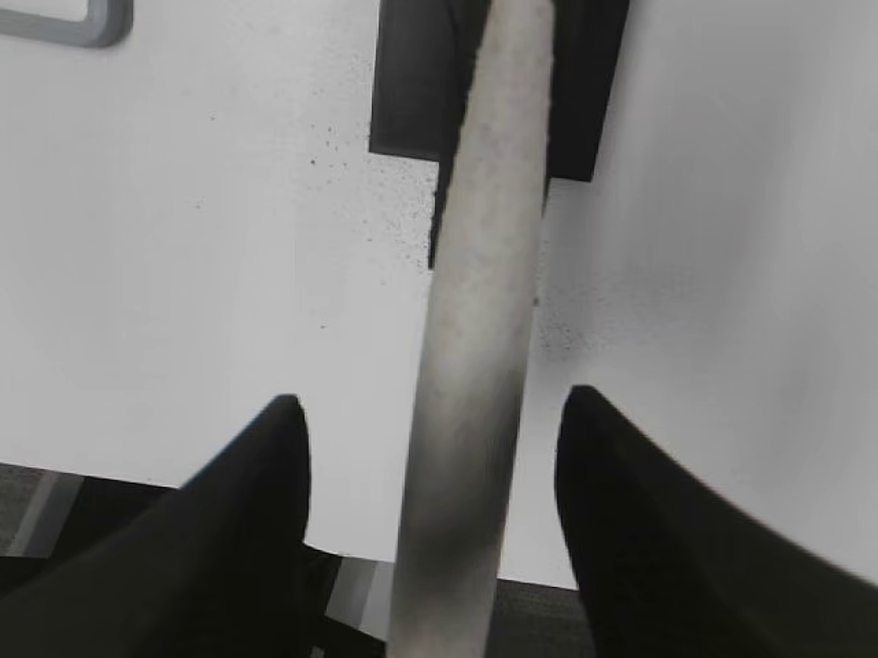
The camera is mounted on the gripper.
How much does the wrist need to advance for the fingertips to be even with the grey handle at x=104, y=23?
146 mm
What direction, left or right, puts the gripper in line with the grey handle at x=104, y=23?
Left
